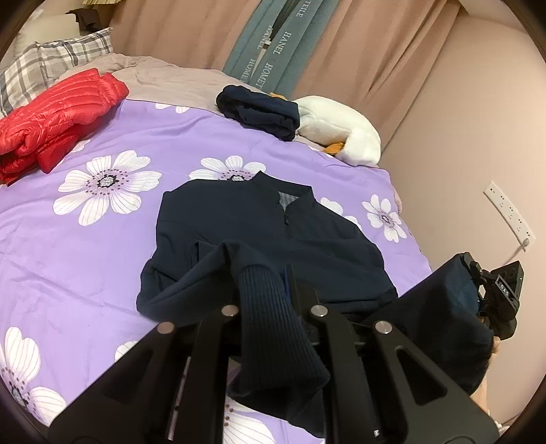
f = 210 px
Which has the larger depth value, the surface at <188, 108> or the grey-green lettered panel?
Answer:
the grey-green lettered panel
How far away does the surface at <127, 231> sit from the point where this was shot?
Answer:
around 0.310 metres
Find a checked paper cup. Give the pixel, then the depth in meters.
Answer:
no checked paper cup in this image
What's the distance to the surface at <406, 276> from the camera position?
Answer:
around 0.546 metres
